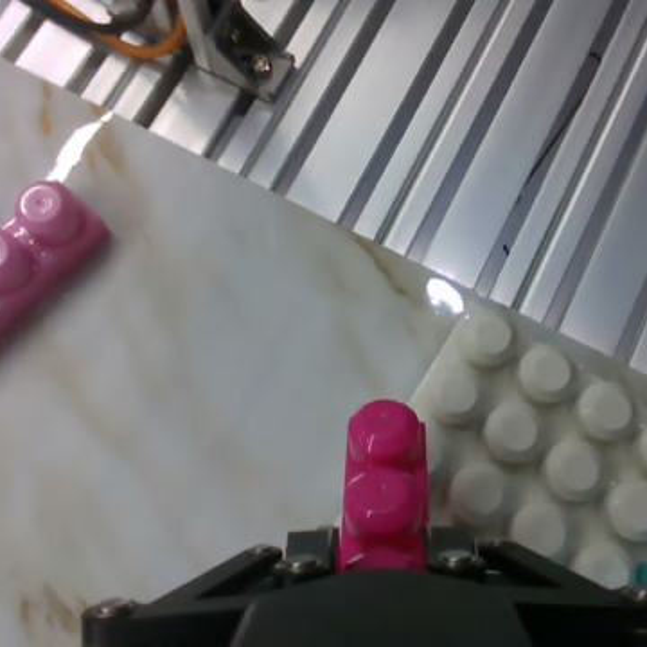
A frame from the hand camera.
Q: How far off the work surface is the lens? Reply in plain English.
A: The camera is at 39.8 centimetres.
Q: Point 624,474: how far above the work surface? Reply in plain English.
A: It's 3.3 centimetres up.
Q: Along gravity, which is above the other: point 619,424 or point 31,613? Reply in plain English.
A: It's point 619,424.
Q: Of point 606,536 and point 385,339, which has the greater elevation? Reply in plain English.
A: Point 606,536 is higher.
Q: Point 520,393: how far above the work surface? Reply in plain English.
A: Its height is 3.4 centimetres.
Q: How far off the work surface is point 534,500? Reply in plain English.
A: It's 3.4 centimetres up.
